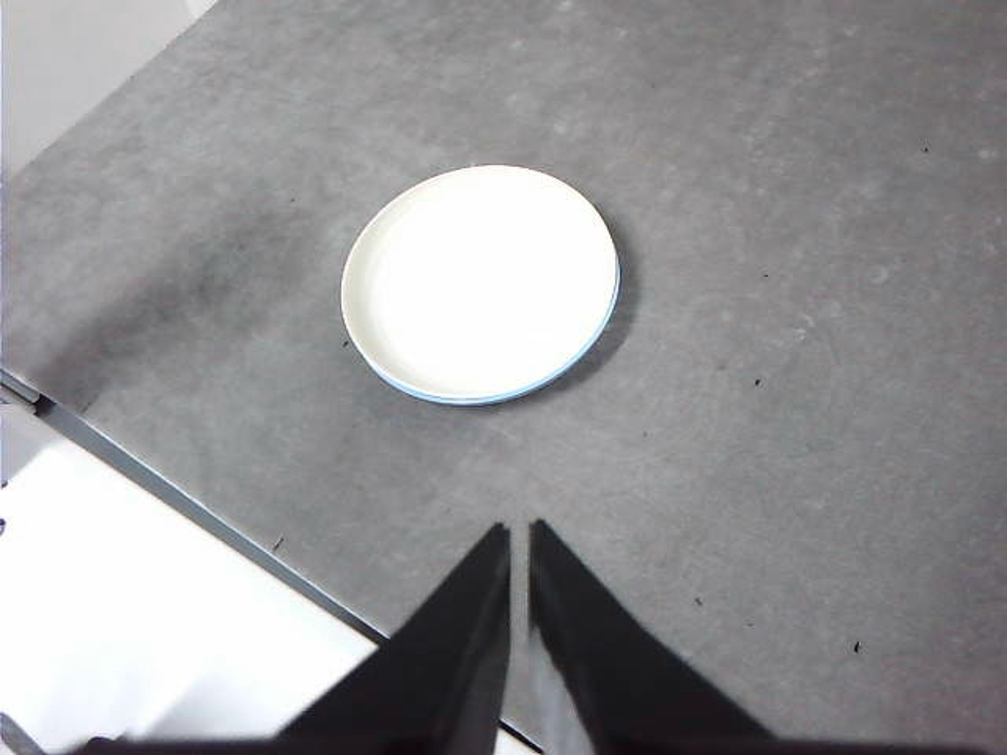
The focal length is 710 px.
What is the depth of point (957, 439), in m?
0.417
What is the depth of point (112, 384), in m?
0.564
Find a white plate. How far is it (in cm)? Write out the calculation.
Location: (480, 282)
Edge pixels: (357, 346), (604, 223)
Size in pixels = √((604 - 357)² + (346 - 223)²) = 276 px
Real size ≈ 19.9 cm
Depth = focal length · real size / size in pixels = 710 · 19.9 / 276 = 51.2 cm
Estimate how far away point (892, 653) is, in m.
0.366
